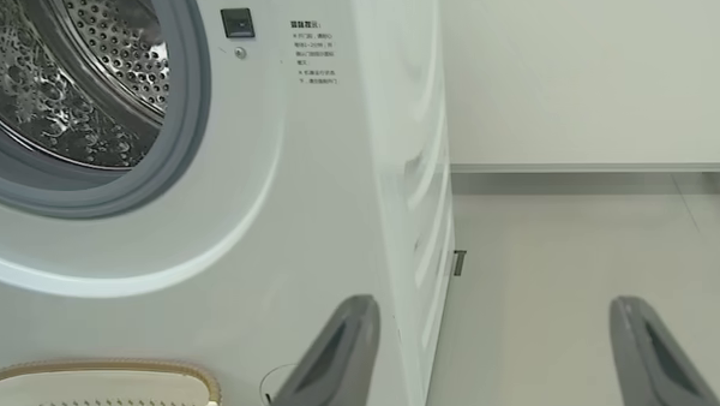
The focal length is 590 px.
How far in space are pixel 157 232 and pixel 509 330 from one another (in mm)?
481

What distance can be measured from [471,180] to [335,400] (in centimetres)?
125.0

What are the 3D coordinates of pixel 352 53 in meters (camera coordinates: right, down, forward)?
(-0.004, -0.106, 0.455)

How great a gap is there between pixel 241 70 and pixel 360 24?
0.10 metres

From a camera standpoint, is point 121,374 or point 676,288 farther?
point 676,288

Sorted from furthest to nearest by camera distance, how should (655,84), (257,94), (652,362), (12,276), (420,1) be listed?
1. (655,84)
2. (420,1)
3. (12,276)
4. (257,94)
5. (652,362)

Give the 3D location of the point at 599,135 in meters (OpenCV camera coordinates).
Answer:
(0.445, -0.133, 1.084)

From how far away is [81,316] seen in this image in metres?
0.62

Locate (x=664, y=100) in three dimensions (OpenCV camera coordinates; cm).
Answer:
(54.6, -19.3, 103.3)

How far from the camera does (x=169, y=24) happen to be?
1.612 ft

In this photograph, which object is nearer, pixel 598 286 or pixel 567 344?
pixel 567 344

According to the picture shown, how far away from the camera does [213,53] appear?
49.9cm

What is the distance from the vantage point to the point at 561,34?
103.0cm

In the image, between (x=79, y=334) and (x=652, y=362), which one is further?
(x=79, y=334)

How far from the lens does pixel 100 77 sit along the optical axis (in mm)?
818

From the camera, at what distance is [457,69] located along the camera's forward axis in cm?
109.3

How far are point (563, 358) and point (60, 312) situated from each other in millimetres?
580

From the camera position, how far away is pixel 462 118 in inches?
44.47

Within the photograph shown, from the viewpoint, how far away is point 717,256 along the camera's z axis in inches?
35.57

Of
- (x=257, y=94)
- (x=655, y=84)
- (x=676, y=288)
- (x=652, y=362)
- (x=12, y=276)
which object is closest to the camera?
(x=652, y=362)

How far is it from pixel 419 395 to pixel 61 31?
609 millimetres

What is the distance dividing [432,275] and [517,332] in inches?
6.40

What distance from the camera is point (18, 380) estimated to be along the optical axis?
64.4 centimetres
